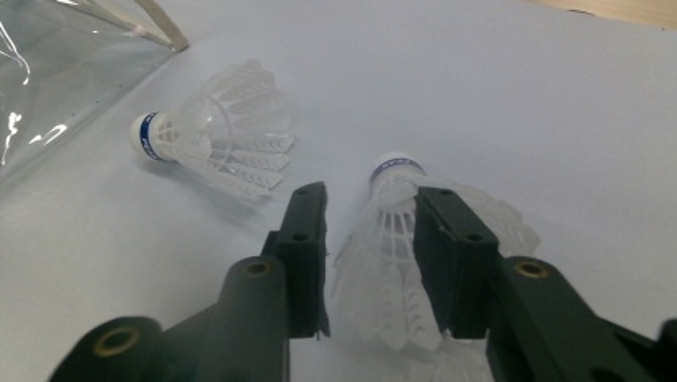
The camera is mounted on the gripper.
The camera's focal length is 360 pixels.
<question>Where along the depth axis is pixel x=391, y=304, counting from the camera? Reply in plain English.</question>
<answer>The z-distance from the camera to pixel x=391, y=304 is 14 cm.</answer>
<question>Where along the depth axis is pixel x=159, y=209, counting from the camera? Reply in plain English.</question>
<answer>The z-distance from the camera to pixel x=159, y=209 is 18 cm.</answer>
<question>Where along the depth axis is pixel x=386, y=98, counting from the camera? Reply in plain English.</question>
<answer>The z-distance from the camera to pixel x=386, y=98 is 21 cm.</answer>
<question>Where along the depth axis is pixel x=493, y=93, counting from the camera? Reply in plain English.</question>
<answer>The z-distance from the camera to pixel x=493, y=93 is 21 cm.</answer>
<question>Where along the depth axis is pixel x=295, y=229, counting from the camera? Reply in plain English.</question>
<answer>The z-distance from the camera to pixel x=295, y=229 is 8 cm.</answer>
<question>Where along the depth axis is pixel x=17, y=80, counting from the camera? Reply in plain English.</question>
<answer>The z-distance from the camera to pixel x=17, y=80 is 24 cm.</answer>
